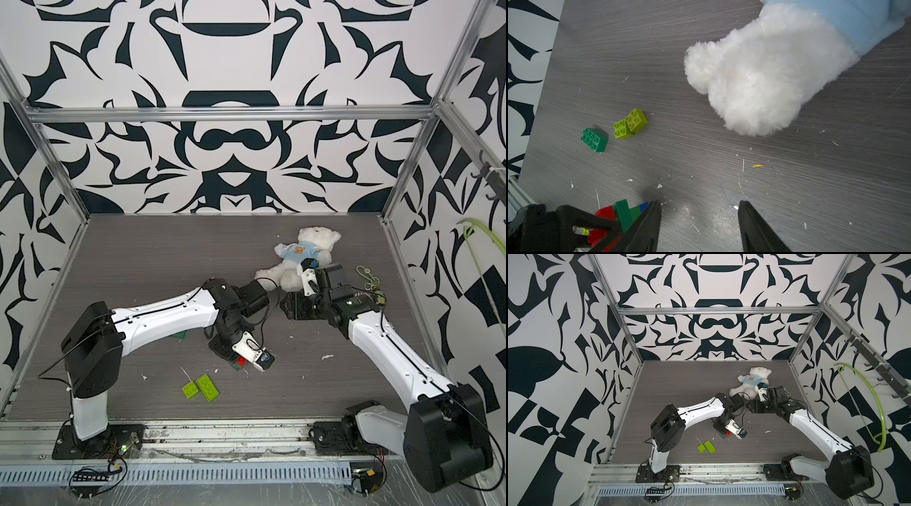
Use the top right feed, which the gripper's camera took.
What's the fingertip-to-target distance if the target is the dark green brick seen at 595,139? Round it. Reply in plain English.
Distance from the claw tips to the dark green brick seen at 595,139 is estimated at 33 cm.
